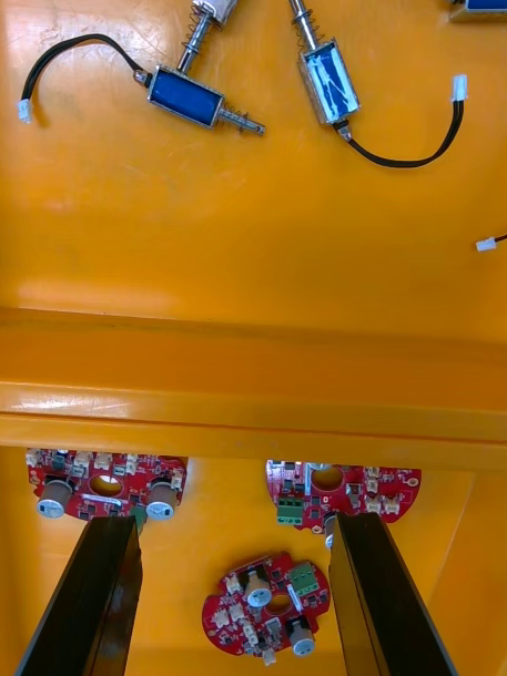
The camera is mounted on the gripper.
- The spot at pixel (20, 226): more than 10 centimeters from the lens or not? (Y/N)
= Y
- I'm trying to figure out how much farther back the spot at pixel (405, 530) is than the spot at pixel (50, 411). Any idea (centimeters)? Digits only.
= 12.4
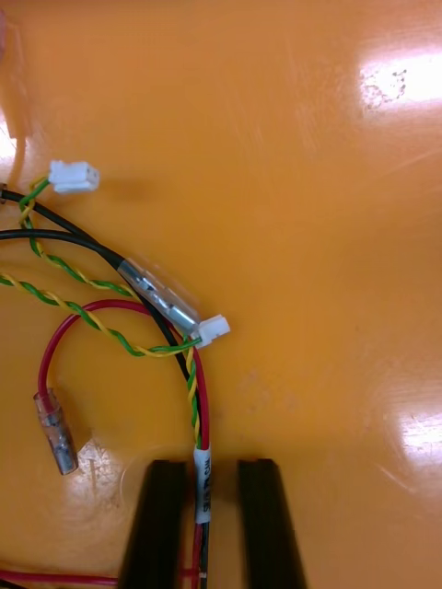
- The spot at pixel (289, 331): more than 14 centimeters from the lens or not? (Y/N)
= N
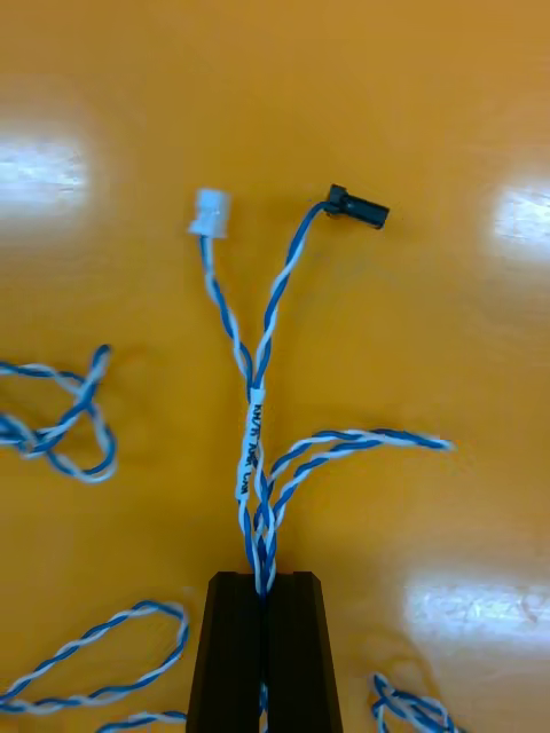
- The spot at pixel (456, 294): more than 20 centimeters from the lens or not? (Y/N)
= N
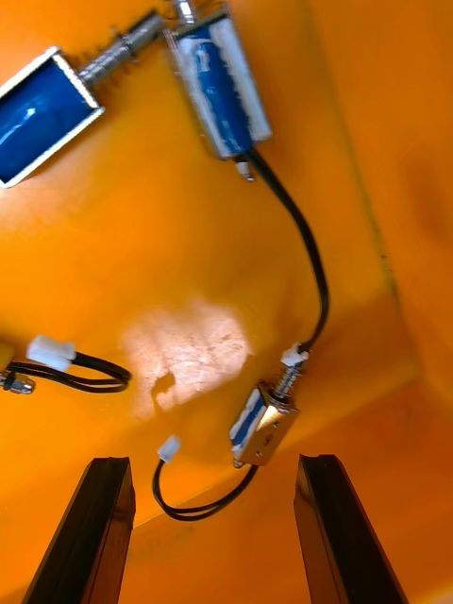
- The spot at pixel (190, 136): more than 23 centimeters from the lens or not? (Y/N)
= N
